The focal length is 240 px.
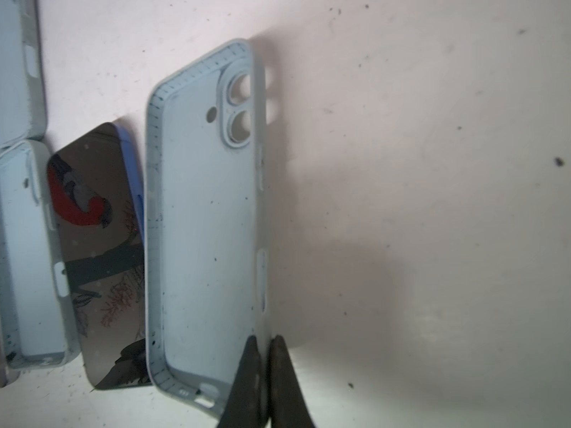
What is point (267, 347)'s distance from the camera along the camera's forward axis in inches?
3.64

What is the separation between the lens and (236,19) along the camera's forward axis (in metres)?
0.122

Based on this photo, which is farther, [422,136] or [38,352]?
[38,352]

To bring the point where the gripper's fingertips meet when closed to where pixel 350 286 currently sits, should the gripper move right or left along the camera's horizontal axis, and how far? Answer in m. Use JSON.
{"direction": "right", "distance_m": 0.038}

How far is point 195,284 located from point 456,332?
116 mm

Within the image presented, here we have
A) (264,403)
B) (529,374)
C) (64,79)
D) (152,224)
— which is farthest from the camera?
(64,79)

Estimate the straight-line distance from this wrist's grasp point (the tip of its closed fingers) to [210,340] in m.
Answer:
0.040

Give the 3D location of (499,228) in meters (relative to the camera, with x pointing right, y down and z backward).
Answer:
(0.079, 0.005, -0.097)

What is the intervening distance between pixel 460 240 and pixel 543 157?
0.124 ft

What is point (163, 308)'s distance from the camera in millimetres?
127

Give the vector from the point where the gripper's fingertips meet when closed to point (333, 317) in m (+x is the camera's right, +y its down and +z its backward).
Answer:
(0.031, -0.005, -0.018)

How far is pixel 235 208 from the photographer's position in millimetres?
116

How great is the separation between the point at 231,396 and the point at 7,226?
234 mm

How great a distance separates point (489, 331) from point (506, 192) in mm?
50

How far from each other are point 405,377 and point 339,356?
0.026m

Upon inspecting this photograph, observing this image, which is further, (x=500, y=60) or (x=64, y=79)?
(x=64, y=79)

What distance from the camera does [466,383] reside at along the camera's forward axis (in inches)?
3.97

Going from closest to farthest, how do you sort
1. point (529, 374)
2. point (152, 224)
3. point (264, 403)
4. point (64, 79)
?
point (264, 403) → point (529, 374) → point (152, 224) → point (64, 79)

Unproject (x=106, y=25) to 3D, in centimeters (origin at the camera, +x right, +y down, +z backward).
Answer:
(-11.8, -11.6, -14.7)

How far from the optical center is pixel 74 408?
156 mm

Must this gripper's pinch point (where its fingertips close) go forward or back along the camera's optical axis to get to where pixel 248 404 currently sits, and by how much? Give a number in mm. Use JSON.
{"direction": "back", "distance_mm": 32}

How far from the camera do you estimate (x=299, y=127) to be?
11.5 centimetres

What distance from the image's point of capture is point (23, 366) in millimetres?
164

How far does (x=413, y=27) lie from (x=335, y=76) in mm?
34

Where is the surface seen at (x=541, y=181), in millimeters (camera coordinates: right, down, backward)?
(91, -11, -94)

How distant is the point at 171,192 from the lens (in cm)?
12.7
